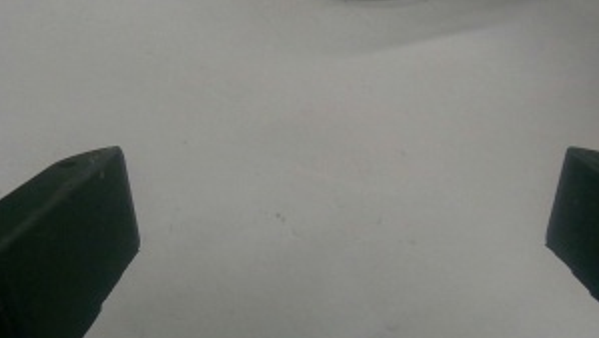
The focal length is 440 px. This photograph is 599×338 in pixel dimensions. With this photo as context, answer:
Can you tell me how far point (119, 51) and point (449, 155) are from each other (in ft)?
0.571

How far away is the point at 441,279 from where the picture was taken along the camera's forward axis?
0.172 m

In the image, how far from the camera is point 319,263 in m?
0.168

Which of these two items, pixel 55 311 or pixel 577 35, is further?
pixel 577 35

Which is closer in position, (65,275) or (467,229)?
(65,275)

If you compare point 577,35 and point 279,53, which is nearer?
point 279,53

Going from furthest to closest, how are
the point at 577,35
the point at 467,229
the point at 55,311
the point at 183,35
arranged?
1. the point at 577,35
2. the point at 183,35
3. the point at 467,229
4. the point at 55,311

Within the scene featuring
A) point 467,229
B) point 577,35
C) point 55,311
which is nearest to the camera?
point 55,311

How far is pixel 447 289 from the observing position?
0.556ft

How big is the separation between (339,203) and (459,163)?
71 millimetres

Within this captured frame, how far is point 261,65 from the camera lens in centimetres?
23.6

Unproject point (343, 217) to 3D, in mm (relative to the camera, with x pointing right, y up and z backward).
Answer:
(19, -20, -183)

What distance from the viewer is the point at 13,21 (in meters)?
0.227

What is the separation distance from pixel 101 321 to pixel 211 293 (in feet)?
0.118

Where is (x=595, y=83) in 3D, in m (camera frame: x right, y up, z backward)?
(0.197, 0.057, -0.281)

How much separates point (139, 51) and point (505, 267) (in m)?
0.204

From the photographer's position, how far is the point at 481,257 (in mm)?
181

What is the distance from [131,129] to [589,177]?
0.572ft

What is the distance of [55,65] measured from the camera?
21.2 centimetres

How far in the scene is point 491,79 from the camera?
10.35 inches

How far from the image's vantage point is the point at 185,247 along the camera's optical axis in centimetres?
16.4

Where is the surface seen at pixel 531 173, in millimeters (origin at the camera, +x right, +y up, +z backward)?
(120, -2, -218)

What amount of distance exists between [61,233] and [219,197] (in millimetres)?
112
